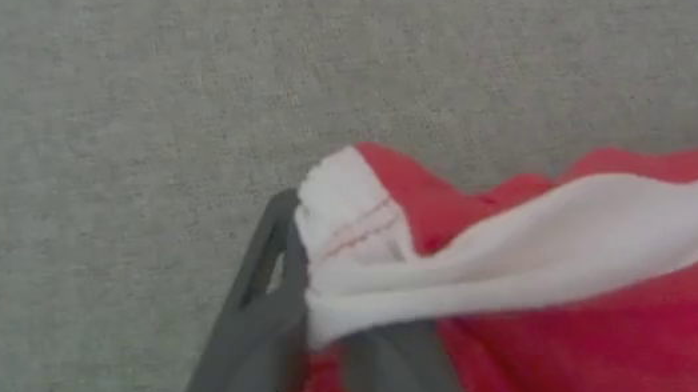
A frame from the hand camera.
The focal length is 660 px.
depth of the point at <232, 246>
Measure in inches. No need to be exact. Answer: approx. 7 inches
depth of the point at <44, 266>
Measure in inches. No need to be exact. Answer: approx. 6 inches
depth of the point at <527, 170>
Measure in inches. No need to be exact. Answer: approx. 7 inches
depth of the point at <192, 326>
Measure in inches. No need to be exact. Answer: approx. 6 inches
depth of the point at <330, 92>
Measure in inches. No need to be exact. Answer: approx. 7 inches
